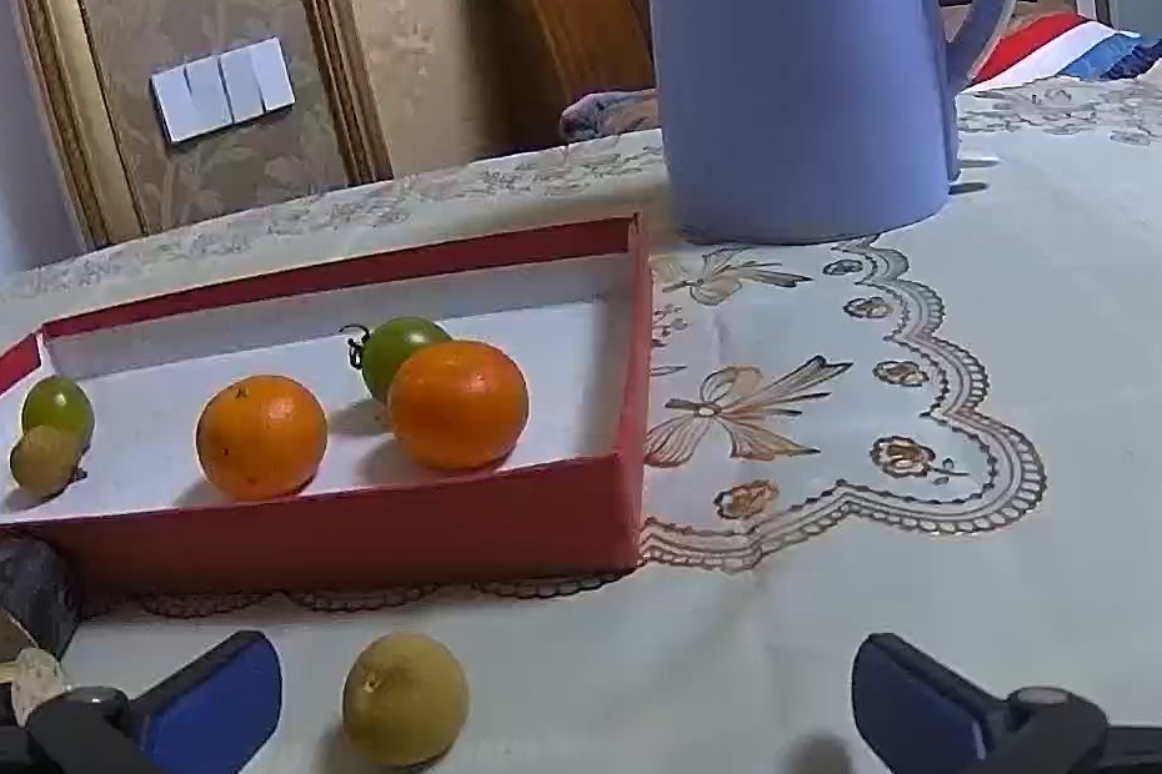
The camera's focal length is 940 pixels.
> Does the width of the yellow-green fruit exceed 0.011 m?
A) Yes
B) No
A
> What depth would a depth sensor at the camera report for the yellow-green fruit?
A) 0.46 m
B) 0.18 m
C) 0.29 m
B
